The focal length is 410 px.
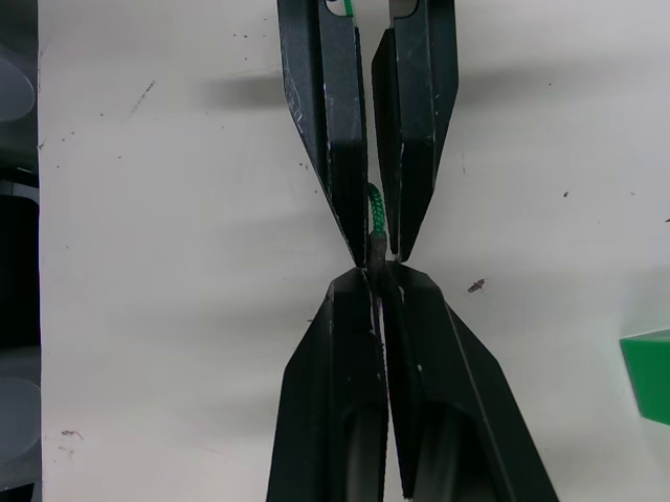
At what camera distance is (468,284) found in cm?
15.2

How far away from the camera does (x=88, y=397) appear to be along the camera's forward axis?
5.77 inches

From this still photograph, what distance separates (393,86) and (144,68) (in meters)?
0.132

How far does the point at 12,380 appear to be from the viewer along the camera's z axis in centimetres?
28.7

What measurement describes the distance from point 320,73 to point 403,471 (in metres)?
0.077

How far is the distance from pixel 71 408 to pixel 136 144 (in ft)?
0.335

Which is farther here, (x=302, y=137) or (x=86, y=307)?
(x=86, y=307)

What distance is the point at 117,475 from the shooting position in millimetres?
142

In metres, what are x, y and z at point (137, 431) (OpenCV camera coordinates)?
(-0.071, 0.066, 0.144)

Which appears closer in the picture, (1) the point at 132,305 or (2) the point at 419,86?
(2) the point at 419,86

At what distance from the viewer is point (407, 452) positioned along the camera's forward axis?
0.223 ft

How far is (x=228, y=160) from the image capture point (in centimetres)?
16.1

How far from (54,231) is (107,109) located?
0.175ft

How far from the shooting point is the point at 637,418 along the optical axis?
146 millimetres

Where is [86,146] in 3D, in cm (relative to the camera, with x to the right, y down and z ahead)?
(-10.0, -4.1, 16.3)

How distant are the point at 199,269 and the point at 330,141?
0.304ft

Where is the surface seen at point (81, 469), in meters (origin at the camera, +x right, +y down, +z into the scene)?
(-0.090, 0.078, 0.142)

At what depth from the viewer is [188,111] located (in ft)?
0.540

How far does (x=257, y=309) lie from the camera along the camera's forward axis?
15.0 cm

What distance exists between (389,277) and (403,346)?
22 millimetres
